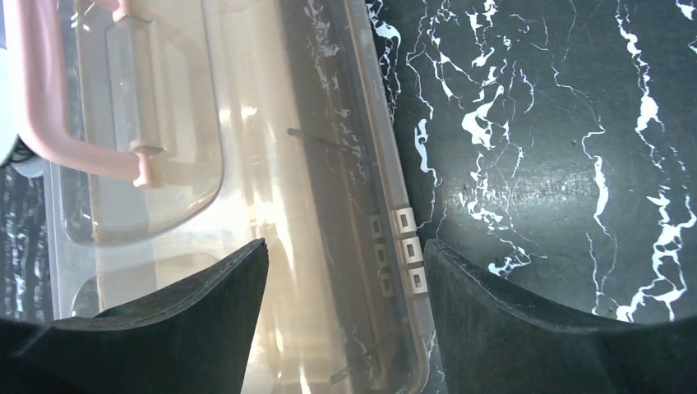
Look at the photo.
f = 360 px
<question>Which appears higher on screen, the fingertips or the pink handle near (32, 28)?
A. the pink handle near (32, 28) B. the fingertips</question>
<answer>A.</answer>
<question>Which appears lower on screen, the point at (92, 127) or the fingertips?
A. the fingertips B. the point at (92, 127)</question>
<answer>A.</answer>
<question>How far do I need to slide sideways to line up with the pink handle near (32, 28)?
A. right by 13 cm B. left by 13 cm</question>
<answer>B.</answer>
